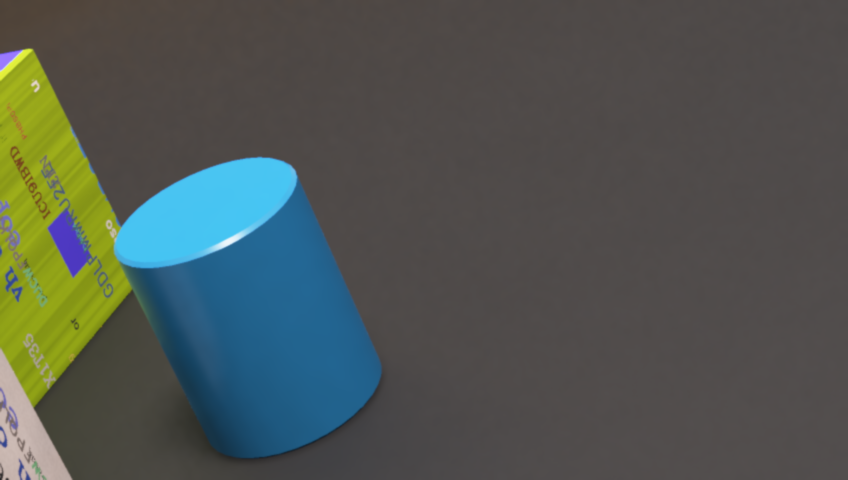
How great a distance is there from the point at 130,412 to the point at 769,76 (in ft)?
0.798

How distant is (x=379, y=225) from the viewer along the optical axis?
2.383 feet

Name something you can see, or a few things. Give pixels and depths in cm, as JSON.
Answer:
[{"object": "cylinder", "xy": [250, 307], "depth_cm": 59.5}]

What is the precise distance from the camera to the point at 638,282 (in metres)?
0.629

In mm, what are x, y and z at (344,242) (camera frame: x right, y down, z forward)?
(-27, 1, 725)

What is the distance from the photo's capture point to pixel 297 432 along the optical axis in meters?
0.614

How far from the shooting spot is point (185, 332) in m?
0.601

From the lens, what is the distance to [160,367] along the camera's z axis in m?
0.695

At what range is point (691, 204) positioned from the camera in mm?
659

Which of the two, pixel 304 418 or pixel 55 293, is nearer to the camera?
pixel 304 418

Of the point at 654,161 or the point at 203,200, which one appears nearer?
the point at 203,200

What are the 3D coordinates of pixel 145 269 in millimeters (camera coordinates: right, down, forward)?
(-79, 8, 594)

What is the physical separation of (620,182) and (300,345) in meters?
0.140

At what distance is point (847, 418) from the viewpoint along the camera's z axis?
1.748ft

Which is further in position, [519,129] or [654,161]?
[519,129]

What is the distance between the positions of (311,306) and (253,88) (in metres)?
0.292

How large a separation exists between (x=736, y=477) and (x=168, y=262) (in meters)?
0.171

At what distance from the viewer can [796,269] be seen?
60.3 cm
